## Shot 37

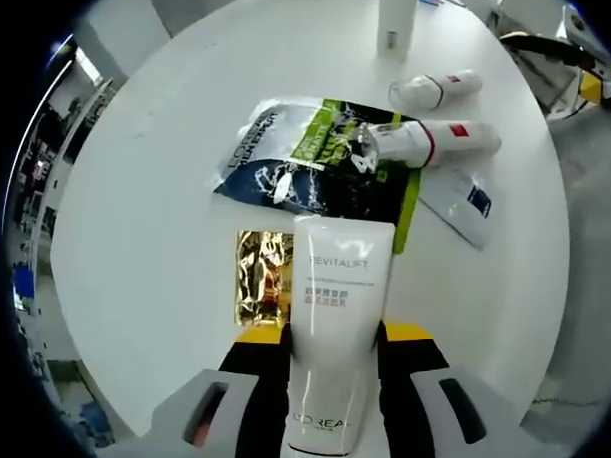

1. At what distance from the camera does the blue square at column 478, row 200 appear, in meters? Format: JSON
{"answer_m": 0.121}
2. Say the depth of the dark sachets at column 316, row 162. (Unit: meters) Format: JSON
{"answer_m": 0.148}
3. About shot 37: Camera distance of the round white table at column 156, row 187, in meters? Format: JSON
{"answer_m": 0.180}
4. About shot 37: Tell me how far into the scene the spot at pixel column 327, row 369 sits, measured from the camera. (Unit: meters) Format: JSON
{"answer_m": 0.097}
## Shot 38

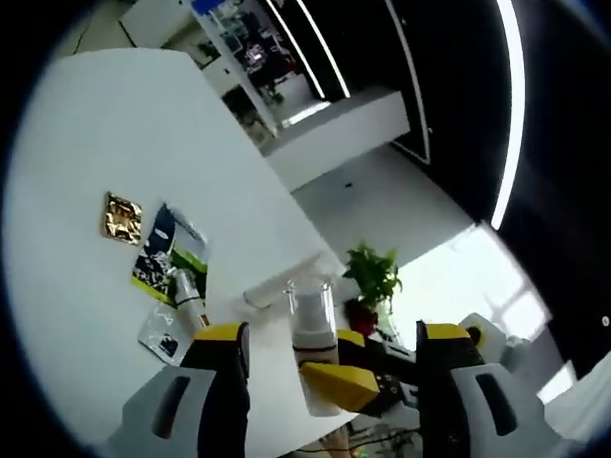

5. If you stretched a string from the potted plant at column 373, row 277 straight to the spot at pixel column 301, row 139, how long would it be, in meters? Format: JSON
{"answer_m": 2.154}
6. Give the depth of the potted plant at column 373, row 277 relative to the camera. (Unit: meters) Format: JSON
{"answer_m": 1.015}
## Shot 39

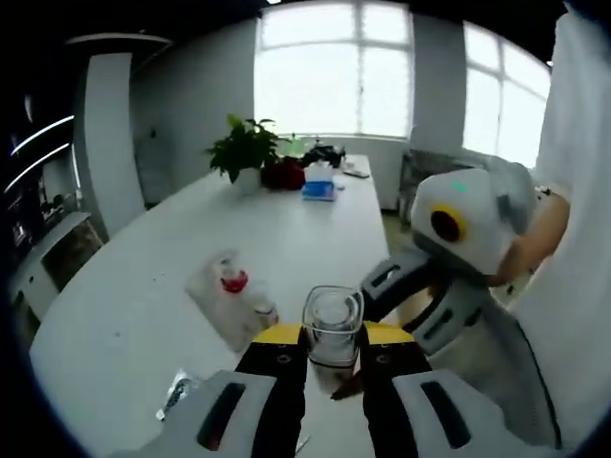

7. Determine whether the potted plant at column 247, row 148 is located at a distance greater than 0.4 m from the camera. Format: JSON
{"answer": true}
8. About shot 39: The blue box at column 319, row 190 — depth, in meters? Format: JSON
{"answer_m": 0.827}
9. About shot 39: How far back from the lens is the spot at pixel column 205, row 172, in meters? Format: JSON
{"answer_m": 2.502}
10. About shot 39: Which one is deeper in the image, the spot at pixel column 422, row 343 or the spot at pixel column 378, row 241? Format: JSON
{"answer": "spot at pixel column 378, row 241"}
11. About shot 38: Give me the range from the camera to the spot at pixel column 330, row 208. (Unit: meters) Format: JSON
{"answer_m": 3.309}
